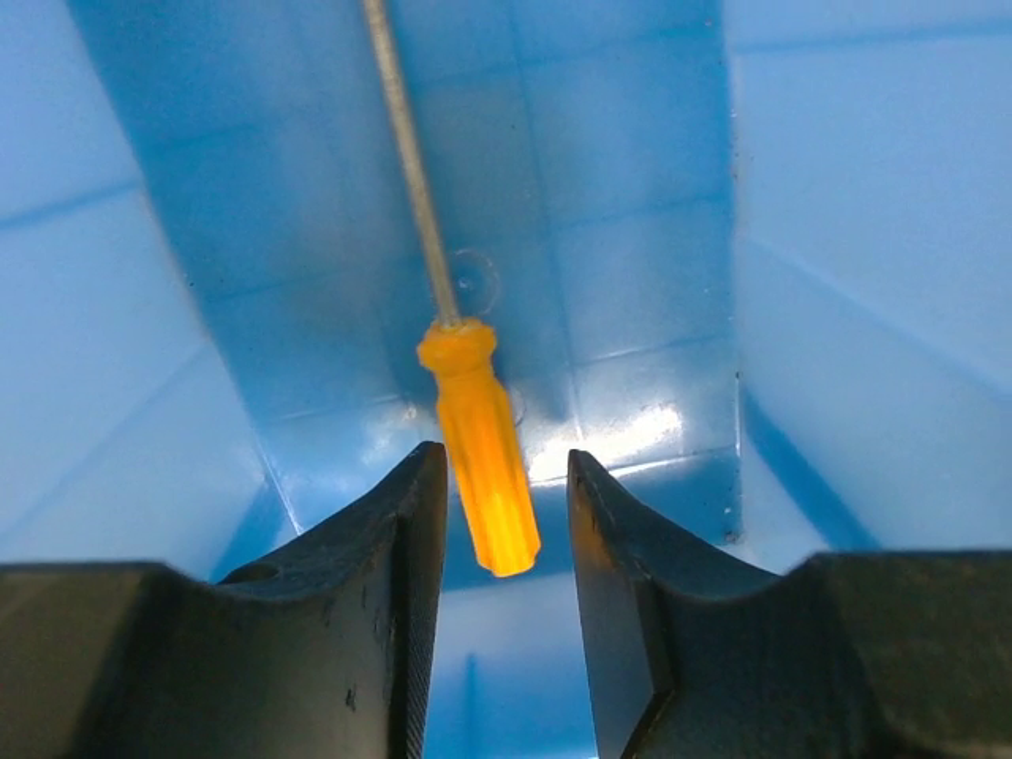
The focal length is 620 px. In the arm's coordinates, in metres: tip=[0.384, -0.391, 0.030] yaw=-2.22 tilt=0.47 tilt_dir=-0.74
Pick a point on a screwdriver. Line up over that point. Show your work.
Screwdriver: pixel (479, 435)
Where the gripper would land: (504, 458)
Gap right in the picture: about -0.006 m
Gap up in the picture: about 0.008 m
Picture right, in the arm's axes = (cos(yaw), sin(yaw)) = (cos(-2.22), sin(-2.22)) = (-0.605, -0.797)
Picture up, in the arm's axes = (-sin(yaw), cos(yaw)) = (0.797, -0.605)
Move = gap right * picture right + gap up * picture up = -0.006 * (-0.605, -0.797) + 0.008 * (0.797, -0.605) = (0.010, 0.000) m
New position = tip + move = (0.384, -0.391) + (0.010, 0.000) = (0.394, -0.391) m
Length of the move = sqrt(0.010^2 + 0.000^2) = 0.010 m
Lined up to begin with (within 0.02 m)? 0.010 < 0.02, so yes
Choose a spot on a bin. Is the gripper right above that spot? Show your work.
Bin: pixel (856, 190)
Where the gripper would land: (504, 458)
Gap right in the picture: about 0.053 m
Gap up in the picture: about 0.066 m
Picture right, in the arm's axes = (cos(yaw), sin(yaw)) = (cos(-2.22), sin(-2.22)) = (-0.605, -0.797)
Picture up, in the arm's axes = (-sin(yaw), cos(yaw)) = (0.797, -0.605)
Move = gap right * picture right + gap up * picture up = 0.053 * (-0.605, -0.797) + 0.066 * (0.797, -0.605) = (0.021, -0.082) m
New position = tip + move = (0.384, -0.391) + (0.021, -0.082) = (0.405, -0.473) m
Length of the move = sqrt(0.021^2 + (-0.082)^2) = 0.085 m
Lined up (within 0.02 m)? 0.085 >= 0.02, so no
